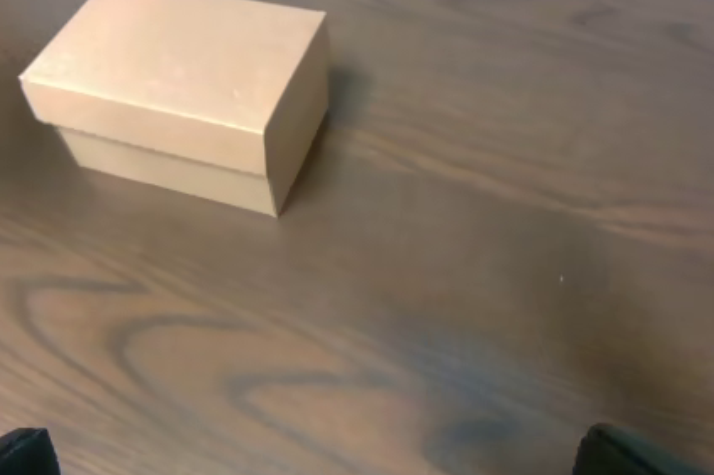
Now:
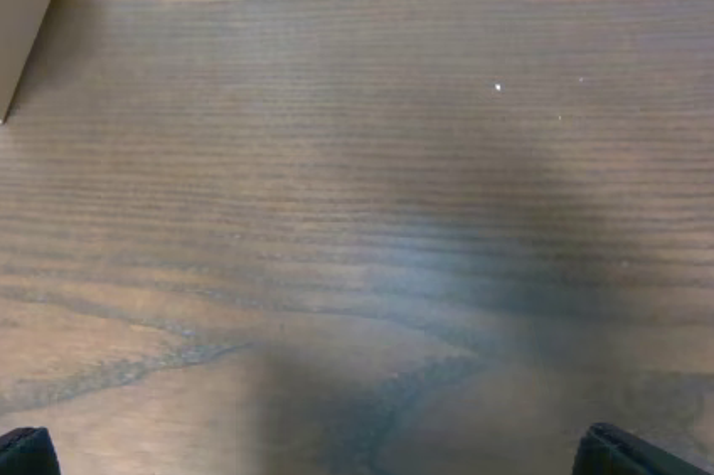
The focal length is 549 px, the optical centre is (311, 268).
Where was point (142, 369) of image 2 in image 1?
[336, 379]
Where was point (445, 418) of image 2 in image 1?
[484, 448]
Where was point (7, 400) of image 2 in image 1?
[267, 376]
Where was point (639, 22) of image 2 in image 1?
[658, 259]
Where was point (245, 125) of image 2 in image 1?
[412, 259]
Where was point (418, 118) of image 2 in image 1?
[511, 283]
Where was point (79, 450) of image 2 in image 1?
[300, 410]
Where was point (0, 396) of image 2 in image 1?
[263, 373]
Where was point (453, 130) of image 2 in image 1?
[529, 296]
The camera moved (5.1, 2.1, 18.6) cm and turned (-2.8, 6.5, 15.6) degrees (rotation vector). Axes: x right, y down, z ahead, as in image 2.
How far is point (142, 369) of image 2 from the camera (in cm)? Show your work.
Same point in image 1: (336, 379)
Lens distortion: small
With the camera's turn undone = (336, 379) rotated by (2.8, -6.5, -15.6) degrees = (300, 349)
Disparity in x = 300 - 142 = 158 px
Pixels from centre = 300 - 311 = -11 px
Depth = (focal length · move right - pixels from centre · move ahead) / disparity = (549 · 5.1 - (-11) · 18.6) / 158 = (2799.9 - (-204.6)) / 158 = 3004.5 / 158 = 19.0 cm
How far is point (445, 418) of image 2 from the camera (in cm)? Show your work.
Same point in image 1: (484, 448)
Lens distortion: small
With the camera's turn undone = (484, 448) rotated by (2.8, -6.5, -15.6) degrees = (453, 371)
Disparity in y = 371 - 418 = -47 px
Pixels from centre = 371 - 268 = 103 px
Depth = (focal length · move down - pixels from centre · move ahead) / disparity = (549 · 2.1 - 103 · 18.6) / (-47) = (1152.9 - 1915.8) / (-47) = -762.9 / (-47) = 16.2 cm
